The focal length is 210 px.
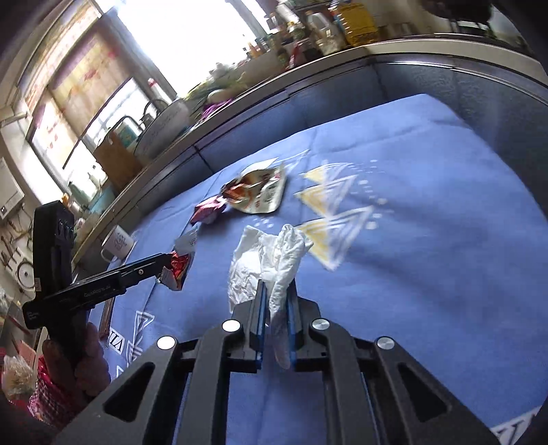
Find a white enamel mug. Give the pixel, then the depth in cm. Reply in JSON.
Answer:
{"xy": [118, 243], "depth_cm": 52.1}

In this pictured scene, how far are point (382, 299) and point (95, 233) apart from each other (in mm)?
1235

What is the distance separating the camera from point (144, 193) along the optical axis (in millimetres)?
744

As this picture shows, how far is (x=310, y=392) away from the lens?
0.377 ft

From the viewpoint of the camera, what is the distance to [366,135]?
0.841 ft

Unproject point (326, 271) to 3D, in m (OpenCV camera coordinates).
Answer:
(0.042, 0.032, 0.172)

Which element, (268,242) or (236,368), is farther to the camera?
(268,242)

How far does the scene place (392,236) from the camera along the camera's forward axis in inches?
5.85

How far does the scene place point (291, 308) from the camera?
0.089 meters

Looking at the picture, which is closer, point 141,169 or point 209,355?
point 209,355

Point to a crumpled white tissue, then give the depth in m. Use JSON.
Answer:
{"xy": [271, 253], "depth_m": 0.134}

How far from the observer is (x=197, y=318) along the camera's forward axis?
216mm

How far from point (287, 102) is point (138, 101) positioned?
1162mm

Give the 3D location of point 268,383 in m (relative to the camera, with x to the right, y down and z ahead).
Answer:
(-0.006, 0.117, 0.133)

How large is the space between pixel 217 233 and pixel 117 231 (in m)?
0.458

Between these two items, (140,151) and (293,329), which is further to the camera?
(140,151)

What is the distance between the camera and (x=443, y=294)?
4.07 inches

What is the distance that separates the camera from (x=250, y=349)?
0.224ft

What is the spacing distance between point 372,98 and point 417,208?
2.475ft
